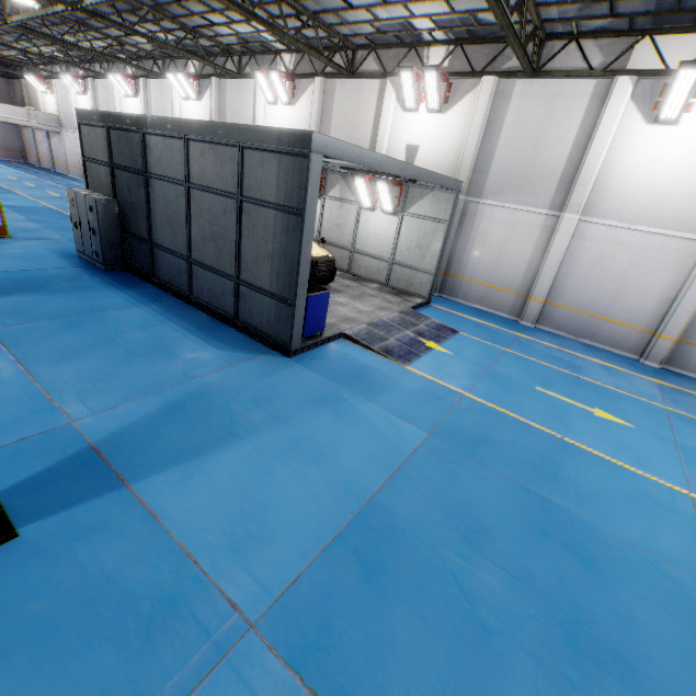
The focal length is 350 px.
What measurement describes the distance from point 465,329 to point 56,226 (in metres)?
18.1

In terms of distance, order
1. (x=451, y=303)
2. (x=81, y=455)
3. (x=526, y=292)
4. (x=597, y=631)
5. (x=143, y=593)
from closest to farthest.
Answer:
1. (x=143, y=593)
2. (x=597, y=631)
3. (x=81, y=455)
4. (x=526, y=292)
5. (x=451, y=303)

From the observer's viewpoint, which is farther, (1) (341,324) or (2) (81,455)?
(1) (341,324)

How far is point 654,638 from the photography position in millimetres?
3734

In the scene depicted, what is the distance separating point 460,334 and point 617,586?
795 cm

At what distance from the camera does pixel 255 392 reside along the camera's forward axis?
6602 millimetres

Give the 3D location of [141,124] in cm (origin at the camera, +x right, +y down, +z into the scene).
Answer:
(-536, -582, 913)

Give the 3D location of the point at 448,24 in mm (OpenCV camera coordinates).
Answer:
(3417, -10950, 11849)

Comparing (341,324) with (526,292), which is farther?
(526,292)

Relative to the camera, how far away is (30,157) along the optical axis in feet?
132

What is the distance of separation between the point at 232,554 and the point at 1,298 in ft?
29.7

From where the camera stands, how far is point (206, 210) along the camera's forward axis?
8.56 m

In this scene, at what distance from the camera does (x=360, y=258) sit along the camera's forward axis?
15297 millimetres

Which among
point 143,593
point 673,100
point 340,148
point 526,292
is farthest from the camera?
point 526,292

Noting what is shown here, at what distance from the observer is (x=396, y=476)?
526 cm

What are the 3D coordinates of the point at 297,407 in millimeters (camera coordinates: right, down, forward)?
(-920, 1080, 6414)

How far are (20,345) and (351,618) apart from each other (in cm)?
762

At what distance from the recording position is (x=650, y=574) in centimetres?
443

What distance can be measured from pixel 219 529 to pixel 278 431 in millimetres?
1880

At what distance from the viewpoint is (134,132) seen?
31.2ft

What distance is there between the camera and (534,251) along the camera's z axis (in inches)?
514

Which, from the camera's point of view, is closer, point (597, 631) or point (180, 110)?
point (597, 631)

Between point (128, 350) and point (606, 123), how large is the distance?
14804 millimetres
